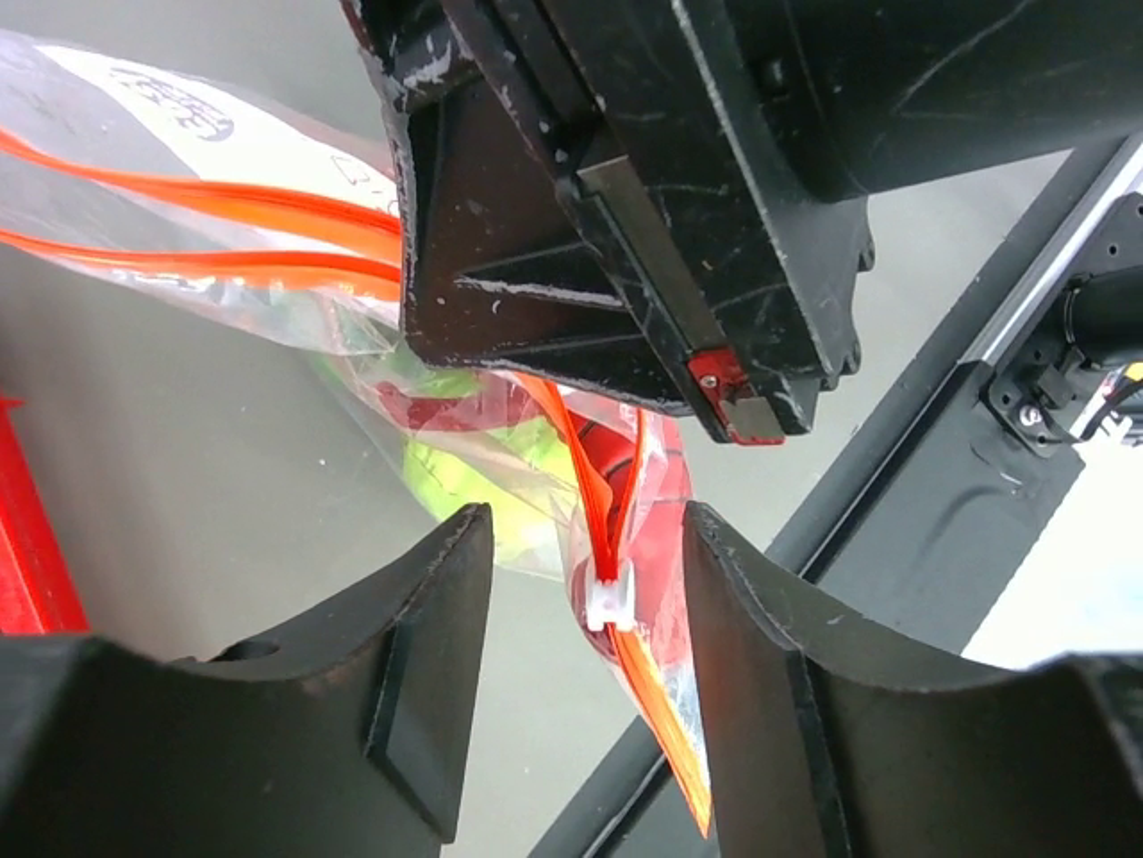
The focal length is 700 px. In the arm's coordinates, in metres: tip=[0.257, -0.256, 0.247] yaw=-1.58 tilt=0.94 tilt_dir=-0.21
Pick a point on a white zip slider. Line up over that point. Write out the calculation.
White zip slider: at (608, 599)
Where the gripper would land: (578, 518)
Offset right in the image: about 0.007 m
Offset up in the image: about -0.018 m
Image right, in the arm's axes = (cos(yaw), sin(yaw)) = (cos(-1.58), sin(-1.58)) = (-0.009, -1.000)
Image up, in the arm's axes = (-sin(yaw), cos(yaw)) = (1.000, -0.009)
Move = offset right * image right + offset up * image up = 0.007 * (-0.009, -1.000) + (-0.018) * (1.000, -0.009) = (-0.018, -0.007) m
New position = tip + move = (0.257, -0.256) + (-0.018, -0.007) = (0.239, -0.263) m
Distance to move = sqrt((-0.018)^2 + (-0.007)^2) = 0.019 m
Already lined up (within 0.02 m)? 0.019 < 0.02, so yes
